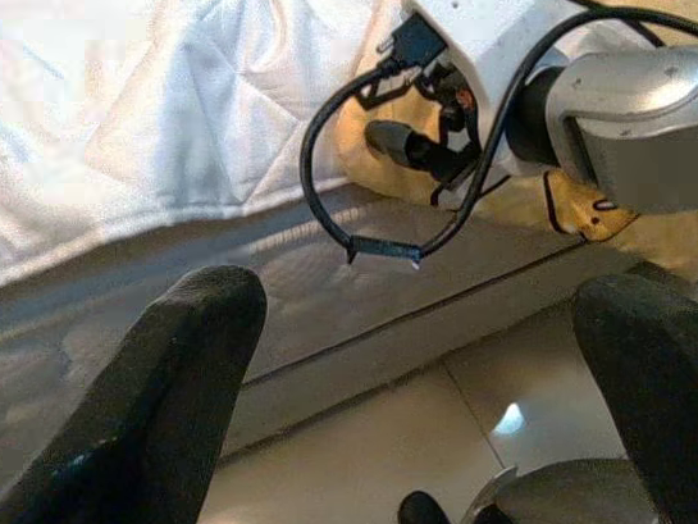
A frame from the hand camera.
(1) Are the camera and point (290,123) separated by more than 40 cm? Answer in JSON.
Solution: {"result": false}
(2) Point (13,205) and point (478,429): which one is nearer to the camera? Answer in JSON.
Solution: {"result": "point (13,205)"}
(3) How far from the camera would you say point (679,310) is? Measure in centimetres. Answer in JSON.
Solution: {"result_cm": 7.6}
